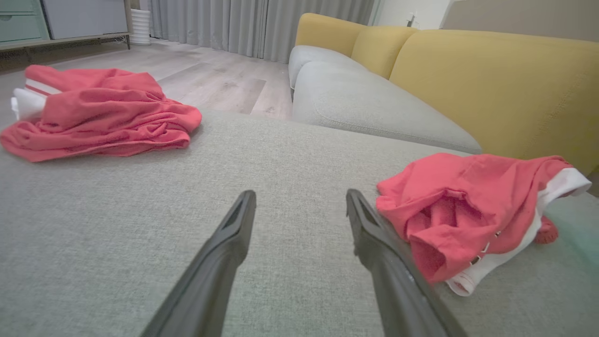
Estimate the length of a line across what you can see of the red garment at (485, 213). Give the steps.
Physical size: about 9.5 cm
Endpoints: (460, 156), (503, 253)
Size in pixels = sqrt((503 - 460)^2 + (253 - 156)^2) = 106 px
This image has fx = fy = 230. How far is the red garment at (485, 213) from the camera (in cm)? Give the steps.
Distance = focal length * physical size / size in pixels = 230 * 9.5 / 106 = 20.6 cm
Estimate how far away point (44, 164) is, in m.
0.207
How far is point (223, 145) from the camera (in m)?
0.288
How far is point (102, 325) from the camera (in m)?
0.121
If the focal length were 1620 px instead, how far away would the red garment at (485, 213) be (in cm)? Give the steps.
Distance = focal length * physical size / size in pixels = 1620 * 9.5 / 106 = 145.2 cm
